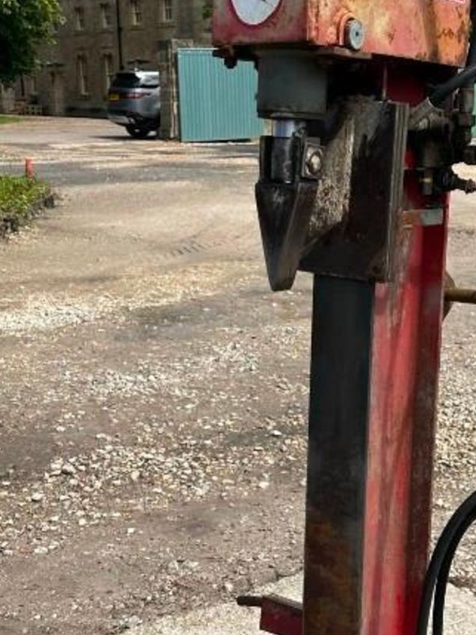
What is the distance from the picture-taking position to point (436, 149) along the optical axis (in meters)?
2.11

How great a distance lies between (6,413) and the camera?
228 inches

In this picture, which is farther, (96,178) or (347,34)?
(96,178)

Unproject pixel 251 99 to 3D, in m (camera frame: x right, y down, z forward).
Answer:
(0.36, -5.76, 28.20)

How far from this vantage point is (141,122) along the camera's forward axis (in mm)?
29000

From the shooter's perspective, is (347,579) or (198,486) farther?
(198,486)

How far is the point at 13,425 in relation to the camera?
18.4 ft

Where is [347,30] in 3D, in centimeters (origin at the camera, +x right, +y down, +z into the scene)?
(19, -49, 181)

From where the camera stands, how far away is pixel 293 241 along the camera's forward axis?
1.94 metres

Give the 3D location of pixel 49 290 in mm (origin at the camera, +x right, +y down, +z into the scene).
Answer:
(-1597, -228, 9130)

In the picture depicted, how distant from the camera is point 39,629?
357 cm

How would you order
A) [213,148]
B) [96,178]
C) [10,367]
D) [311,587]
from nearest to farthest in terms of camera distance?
[311,587]
[10,367]
[96,178]
[213,148]

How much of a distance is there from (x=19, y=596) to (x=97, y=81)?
53043 mm

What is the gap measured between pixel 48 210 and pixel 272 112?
497 inches

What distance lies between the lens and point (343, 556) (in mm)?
2106

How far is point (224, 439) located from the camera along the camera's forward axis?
17.6 feet

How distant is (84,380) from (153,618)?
2926 mm

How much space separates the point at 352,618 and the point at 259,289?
23.2ft

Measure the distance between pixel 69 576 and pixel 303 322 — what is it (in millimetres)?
4157

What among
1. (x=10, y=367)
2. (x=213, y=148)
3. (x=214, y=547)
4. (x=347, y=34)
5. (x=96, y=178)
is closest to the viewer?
(x=347, y=34)

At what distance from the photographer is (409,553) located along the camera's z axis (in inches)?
91.6

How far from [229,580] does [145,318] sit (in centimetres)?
434

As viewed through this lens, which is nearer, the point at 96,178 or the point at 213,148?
the point at 96,178
